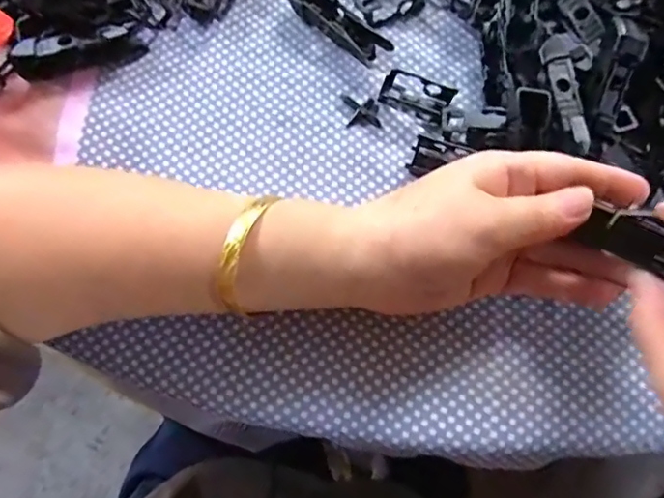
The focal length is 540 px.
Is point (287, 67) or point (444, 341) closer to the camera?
point (444, 341)

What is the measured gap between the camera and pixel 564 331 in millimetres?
254

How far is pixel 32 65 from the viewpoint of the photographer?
311 mm

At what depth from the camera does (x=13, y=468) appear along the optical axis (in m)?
1.075

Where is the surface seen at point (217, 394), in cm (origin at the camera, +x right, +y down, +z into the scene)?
(-5.2, 6.7, 25.8)

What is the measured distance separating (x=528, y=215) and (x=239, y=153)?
15.5 centimetres

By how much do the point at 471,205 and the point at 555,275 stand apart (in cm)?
6.4

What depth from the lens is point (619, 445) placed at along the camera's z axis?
0.240m

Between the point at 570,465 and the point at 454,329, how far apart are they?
41.5 centimetres

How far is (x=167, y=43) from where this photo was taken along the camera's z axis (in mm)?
317

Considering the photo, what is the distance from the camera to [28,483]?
3.468ft

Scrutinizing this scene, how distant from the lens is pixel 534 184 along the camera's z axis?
231 millimetres

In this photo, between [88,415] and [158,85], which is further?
[88,415]

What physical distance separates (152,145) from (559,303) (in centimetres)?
22.4

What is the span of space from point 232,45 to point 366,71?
79mm

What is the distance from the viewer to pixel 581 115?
0.253 metres

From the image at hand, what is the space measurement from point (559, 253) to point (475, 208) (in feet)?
0.194

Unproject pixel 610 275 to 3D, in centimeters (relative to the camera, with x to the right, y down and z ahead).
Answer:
(12.5, 1.2, 23.5)

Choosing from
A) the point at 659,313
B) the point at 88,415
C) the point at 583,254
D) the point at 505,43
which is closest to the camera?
the point at 659,313

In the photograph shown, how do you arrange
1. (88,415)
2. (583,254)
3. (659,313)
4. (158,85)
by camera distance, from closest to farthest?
(659,313), (583,254), (158,85), (88,415)

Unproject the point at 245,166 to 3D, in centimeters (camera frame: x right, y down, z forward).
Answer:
(-4.5, -4.4, 29.1)

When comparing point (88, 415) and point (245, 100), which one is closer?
point (245, 100)

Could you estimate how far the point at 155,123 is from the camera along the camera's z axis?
0.300 m
